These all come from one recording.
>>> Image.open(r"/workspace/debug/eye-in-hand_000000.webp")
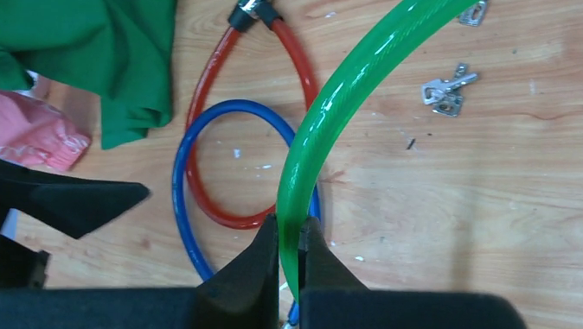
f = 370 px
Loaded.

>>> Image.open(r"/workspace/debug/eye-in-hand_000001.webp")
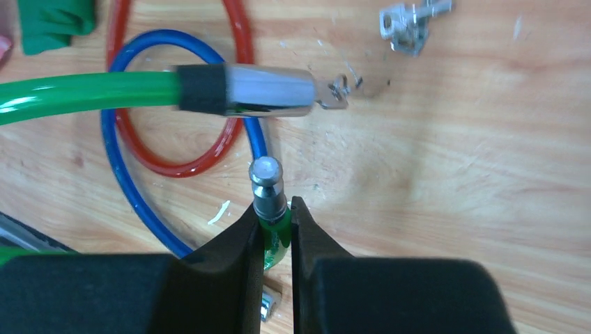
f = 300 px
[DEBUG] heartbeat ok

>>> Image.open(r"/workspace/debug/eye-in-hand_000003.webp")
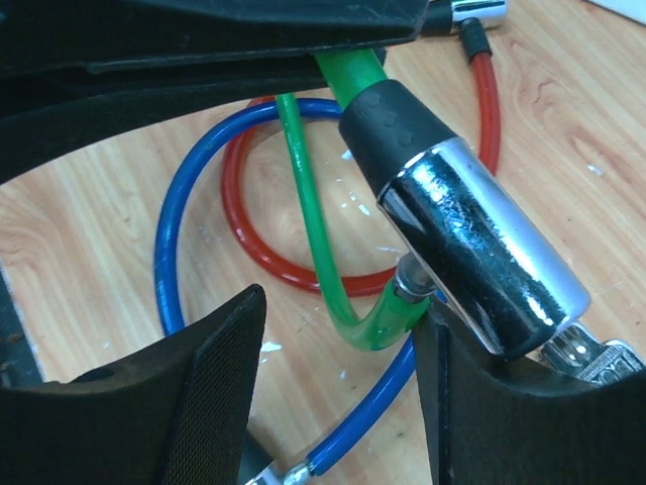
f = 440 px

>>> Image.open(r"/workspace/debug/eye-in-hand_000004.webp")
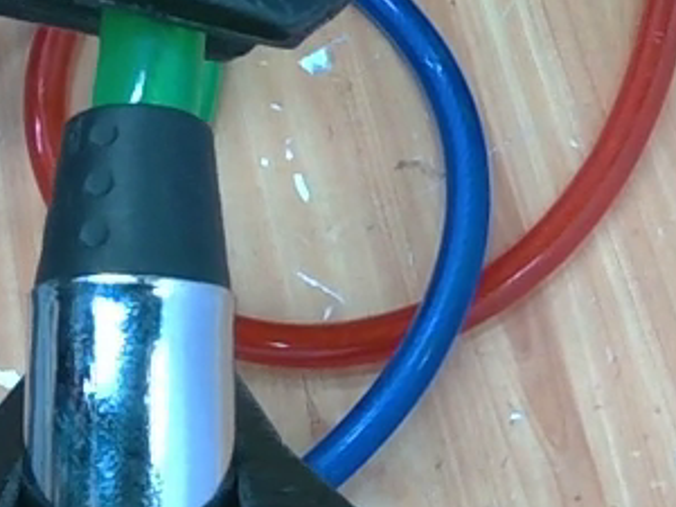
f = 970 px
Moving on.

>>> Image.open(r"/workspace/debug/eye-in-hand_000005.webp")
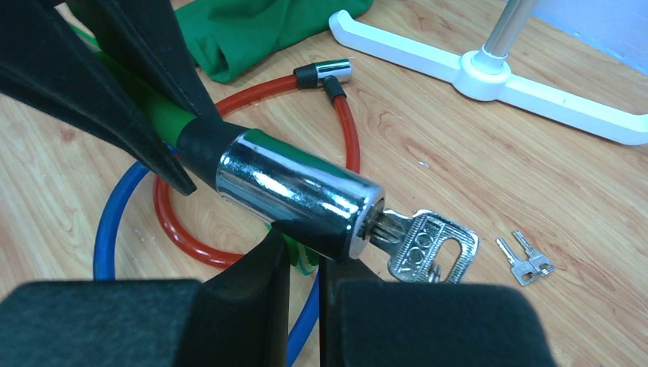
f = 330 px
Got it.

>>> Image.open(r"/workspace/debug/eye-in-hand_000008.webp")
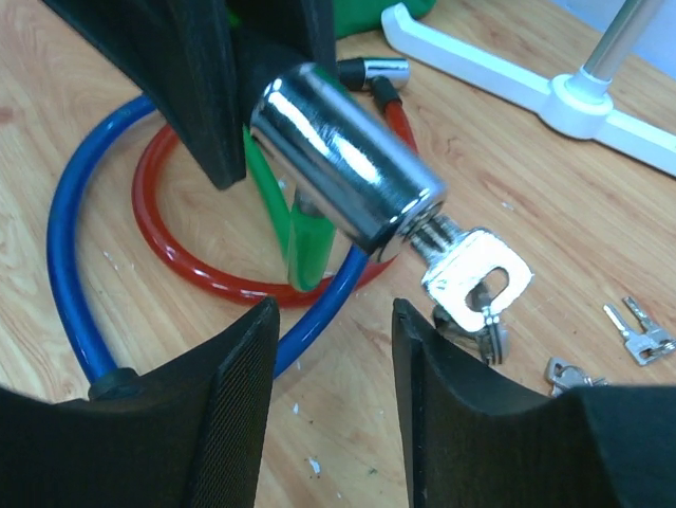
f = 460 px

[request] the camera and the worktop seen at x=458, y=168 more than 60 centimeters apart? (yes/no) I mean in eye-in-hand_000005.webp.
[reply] No.
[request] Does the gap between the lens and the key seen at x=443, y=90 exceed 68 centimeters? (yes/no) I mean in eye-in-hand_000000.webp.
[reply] No.
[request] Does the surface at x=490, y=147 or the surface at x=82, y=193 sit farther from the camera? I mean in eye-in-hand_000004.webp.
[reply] The surface at x=490, y=147.
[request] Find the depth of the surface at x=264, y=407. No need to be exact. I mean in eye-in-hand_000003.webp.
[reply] 24 centimeters.
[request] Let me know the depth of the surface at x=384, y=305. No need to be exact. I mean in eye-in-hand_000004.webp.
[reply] 28 centimeters.
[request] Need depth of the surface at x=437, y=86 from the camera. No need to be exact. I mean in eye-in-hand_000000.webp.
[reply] 28 centimeters.
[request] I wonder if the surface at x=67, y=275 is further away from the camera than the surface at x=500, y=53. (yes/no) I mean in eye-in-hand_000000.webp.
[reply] Yes.
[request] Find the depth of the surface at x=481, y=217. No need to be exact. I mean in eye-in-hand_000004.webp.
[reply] 27 centimeters.
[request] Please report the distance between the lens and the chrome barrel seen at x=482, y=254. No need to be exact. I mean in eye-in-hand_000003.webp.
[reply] 7 centimeters.
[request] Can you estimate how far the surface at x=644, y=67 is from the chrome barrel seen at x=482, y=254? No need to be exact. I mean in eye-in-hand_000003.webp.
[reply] 32 centimeters.
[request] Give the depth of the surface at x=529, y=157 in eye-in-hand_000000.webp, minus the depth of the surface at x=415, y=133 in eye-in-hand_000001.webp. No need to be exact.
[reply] 5 centimeters.
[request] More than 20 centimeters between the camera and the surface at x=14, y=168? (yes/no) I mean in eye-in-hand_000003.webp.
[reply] No.
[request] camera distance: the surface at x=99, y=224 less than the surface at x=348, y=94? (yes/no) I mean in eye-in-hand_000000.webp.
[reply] No.
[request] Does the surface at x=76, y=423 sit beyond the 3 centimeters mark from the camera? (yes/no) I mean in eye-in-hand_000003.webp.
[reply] Yes.
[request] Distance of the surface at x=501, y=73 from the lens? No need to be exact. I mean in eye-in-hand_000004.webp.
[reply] 31 centimeters.
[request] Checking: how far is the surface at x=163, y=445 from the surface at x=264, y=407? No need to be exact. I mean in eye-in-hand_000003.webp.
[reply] 18 centimeters.
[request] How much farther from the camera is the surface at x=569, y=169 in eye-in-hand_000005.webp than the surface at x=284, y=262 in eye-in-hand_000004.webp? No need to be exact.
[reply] 5 centimeters.
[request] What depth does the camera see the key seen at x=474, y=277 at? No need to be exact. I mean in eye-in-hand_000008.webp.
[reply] 9 centimeters.
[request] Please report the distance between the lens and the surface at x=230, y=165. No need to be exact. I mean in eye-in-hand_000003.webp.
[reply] 28 centimeters.
